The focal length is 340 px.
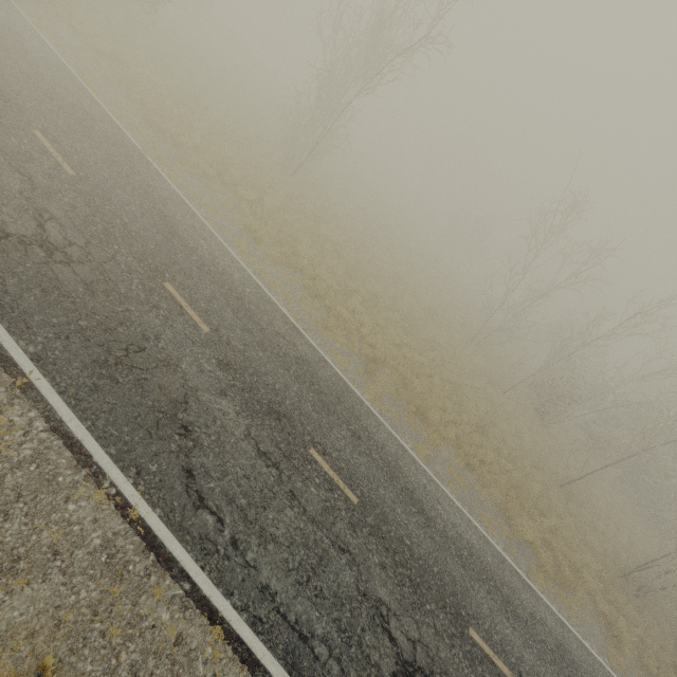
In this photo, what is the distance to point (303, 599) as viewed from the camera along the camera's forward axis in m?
6.35

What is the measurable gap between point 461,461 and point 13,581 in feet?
44.0

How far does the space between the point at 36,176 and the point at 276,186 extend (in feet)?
42.7

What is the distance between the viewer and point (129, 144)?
40.7ft

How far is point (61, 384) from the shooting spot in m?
6.04

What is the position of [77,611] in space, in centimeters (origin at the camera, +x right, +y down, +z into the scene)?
(-354, 371, 459)

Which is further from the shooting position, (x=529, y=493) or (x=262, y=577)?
(x=529, y=493)

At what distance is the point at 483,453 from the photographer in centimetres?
1462

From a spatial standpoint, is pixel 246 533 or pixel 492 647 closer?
pixel 246 533

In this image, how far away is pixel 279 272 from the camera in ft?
46.0

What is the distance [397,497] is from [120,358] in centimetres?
790

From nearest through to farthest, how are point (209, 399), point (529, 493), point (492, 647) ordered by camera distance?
point (209, 399), point (492, 647), point (529, 493)

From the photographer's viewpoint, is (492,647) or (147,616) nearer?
(147,616)

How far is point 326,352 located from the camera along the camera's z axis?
40.8 ft

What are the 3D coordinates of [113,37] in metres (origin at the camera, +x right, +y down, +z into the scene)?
(-11.71, -15.68, 17.64)

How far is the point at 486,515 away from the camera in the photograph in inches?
494

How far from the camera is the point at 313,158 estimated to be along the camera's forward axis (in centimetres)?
2419

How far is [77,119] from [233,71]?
1022 inches

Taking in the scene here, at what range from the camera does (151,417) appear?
21.8 feet

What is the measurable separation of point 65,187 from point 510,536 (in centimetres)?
1816

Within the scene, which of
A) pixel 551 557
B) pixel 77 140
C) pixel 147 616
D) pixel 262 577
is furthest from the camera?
pixel 551 557
